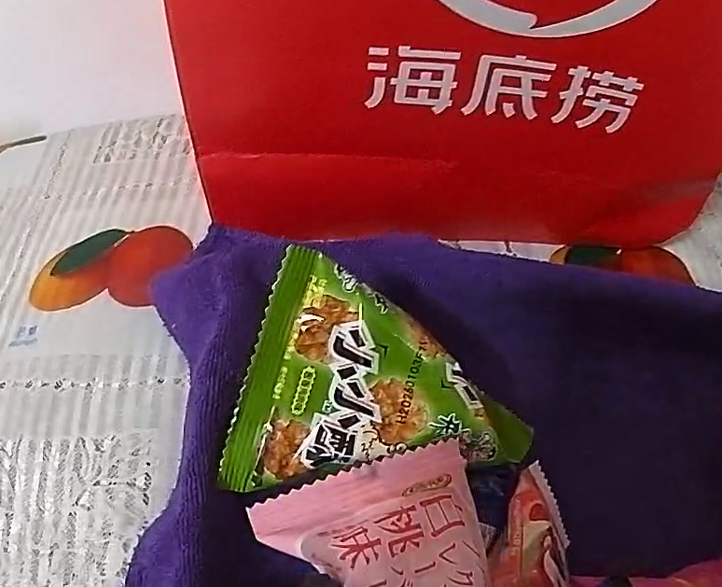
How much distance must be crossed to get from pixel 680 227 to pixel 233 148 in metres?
0.205

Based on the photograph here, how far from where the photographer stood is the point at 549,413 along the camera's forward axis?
0.198 meters

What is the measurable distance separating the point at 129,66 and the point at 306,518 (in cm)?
28.4

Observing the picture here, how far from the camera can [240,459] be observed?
162 mm

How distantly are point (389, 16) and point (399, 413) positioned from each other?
12.2 centimetres

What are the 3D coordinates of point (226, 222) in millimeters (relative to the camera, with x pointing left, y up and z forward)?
(60, 33, 249)

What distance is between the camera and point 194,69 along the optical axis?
0.184 meters

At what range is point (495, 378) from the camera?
204mm

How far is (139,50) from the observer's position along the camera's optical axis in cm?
28.8

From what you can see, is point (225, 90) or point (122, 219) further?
point (122, 219)

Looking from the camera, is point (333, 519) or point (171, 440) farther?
point (171, 440)

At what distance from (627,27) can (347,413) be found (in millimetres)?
152

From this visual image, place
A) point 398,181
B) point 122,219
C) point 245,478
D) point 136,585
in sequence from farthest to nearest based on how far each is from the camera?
point 122,219 → point 398,181 → point 245,478 → point 136,585

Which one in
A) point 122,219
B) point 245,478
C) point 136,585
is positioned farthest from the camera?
point 122,219

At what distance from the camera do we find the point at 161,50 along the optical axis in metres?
0.290

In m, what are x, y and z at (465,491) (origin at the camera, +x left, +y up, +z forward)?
(-0.023, -0.044, 0.121)

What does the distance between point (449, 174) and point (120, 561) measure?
18.7 centimetres

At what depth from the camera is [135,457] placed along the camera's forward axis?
0.638 ft

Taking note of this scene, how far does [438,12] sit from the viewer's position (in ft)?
0.537

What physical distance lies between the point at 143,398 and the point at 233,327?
0.055 m

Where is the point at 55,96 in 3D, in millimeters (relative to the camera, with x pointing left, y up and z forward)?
(188, 130, 302)

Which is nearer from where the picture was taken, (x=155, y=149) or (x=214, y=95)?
(x=214, y=95)

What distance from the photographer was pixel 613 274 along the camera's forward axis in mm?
207
